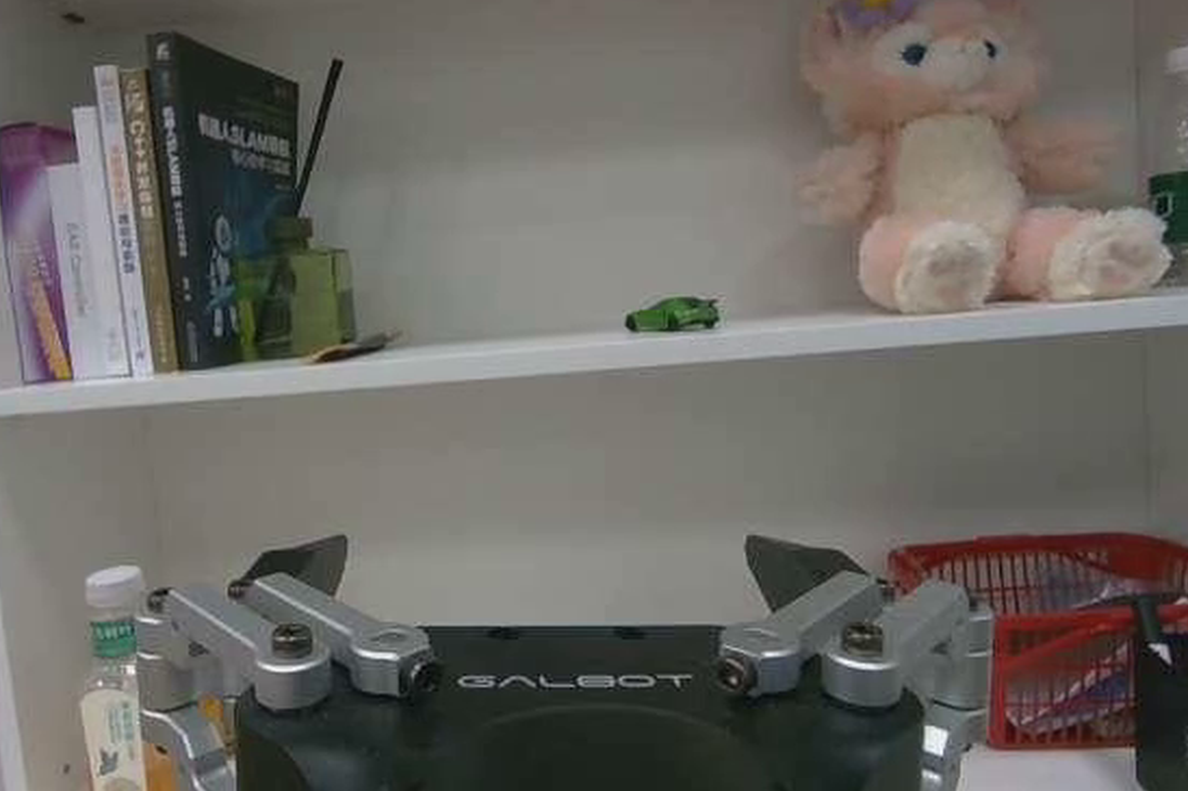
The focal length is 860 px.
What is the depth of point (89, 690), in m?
0.613
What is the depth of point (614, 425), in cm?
82.4
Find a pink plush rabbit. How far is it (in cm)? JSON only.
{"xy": [957, 150], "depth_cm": 65.0}
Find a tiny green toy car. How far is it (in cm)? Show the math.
Pixel: (673, 315)
Opposite edges: (627, 315), (720, 315)
Span in pixels = 720 − 627 = 93 px
Real span ≈ 7.2 cm
Distance from the camera = focal length × real span ÷ span in pixels = 860 × 7.2 ÷ 93 = 66.6 cm
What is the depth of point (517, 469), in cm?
83.7
